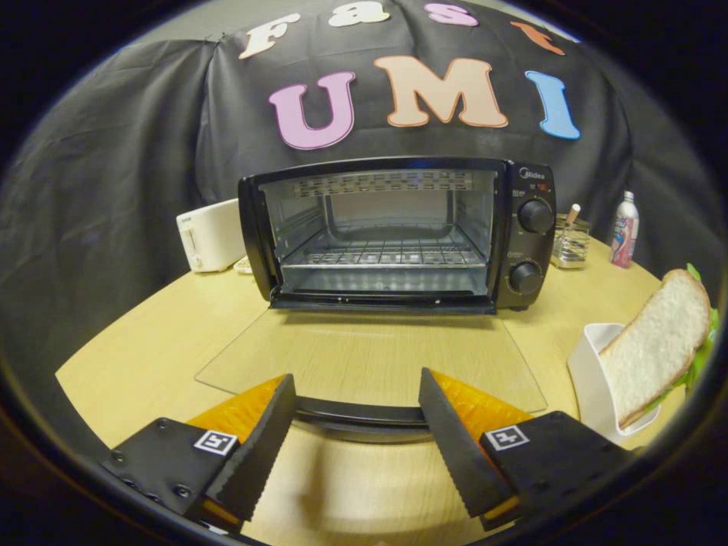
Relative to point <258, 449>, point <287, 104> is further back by 53 centimeters.
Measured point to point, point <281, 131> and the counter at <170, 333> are 72 centimeters apart.
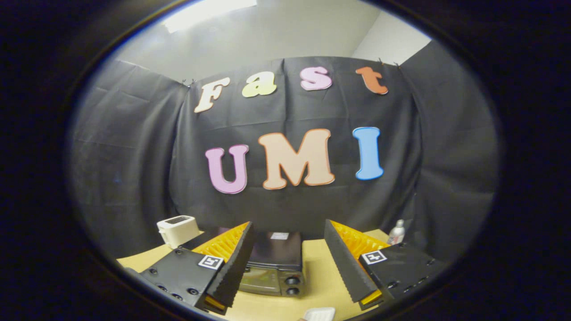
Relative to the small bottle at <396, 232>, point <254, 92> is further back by 40 centimeters.
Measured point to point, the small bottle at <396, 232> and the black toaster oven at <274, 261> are 43 centimeters apart.
